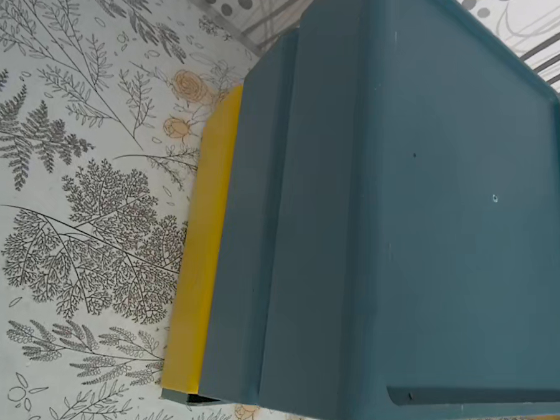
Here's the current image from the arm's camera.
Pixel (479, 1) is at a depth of 14 in.
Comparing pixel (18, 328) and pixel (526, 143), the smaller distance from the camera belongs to pixel (526, 143).
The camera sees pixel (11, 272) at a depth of 12 in.
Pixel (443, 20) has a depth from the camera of 9 in.
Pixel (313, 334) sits 6 in from the camera.
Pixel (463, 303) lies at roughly 7 in from the camera.
